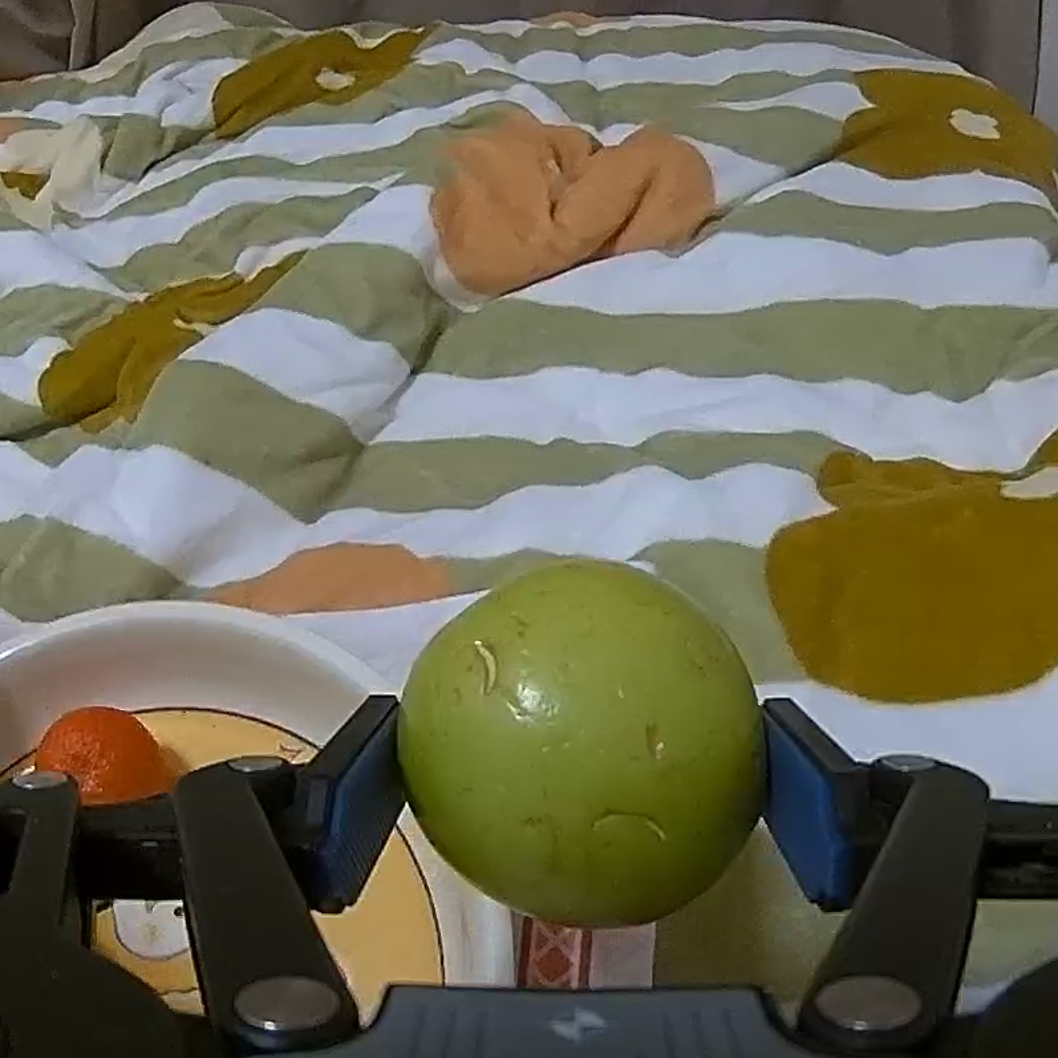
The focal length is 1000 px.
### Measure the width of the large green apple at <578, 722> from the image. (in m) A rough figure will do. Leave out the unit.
0.05

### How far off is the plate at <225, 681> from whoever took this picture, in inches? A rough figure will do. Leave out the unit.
10

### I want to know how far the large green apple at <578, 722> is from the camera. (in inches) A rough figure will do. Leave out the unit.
4

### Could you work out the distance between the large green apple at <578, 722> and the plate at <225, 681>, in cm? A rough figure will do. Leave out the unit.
17

